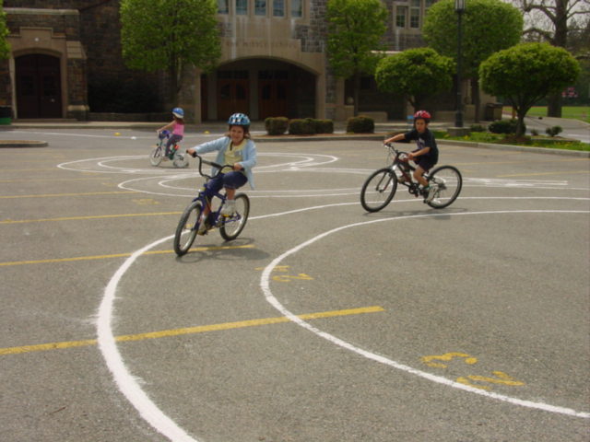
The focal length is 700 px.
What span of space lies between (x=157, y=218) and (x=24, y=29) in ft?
105

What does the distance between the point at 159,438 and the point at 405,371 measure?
194cm

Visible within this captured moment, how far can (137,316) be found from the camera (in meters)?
6.24

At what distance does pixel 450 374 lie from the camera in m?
5.12

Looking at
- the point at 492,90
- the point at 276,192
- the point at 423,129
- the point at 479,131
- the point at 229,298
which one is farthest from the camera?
the point at 479,131

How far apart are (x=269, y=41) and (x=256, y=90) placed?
5951mm

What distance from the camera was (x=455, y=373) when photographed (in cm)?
515

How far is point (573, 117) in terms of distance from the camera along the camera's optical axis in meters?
61.9

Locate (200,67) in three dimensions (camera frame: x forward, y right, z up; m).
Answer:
(39.69, -5.34, 8.68)

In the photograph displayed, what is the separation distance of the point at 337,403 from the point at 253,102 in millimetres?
45476

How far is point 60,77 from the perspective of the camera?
133 ft

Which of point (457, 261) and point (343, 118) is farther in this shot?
point (343, 118)

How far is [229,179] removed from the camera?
8922 mm

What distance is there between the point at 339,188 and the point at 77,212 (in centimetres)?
582

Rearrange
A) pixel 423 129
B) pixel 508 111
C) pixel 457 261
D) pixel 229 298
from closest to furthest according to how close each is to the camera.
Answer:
pixel 229 298
pixel 457 261
pixel 423 129
pixel 508 111

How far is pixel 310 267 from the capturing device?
8.17 m

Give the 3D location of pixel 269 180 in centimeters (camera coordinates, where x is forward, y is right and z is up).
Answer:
(1636, -59, 93)

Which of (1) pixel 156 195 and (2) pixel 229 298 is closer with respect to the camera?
(2) pixel 229 298

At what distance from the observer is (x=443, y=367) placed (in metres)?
5.25

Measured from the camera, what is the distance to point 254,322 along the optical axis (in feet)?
20.2

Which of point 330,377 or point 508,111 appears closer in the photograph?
point 330,377

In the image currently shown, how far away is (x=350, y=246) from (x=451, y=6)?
37581mm

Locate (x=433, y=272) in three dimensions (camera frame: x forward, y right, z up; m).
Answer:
(8.09, 1.60, -0.59)
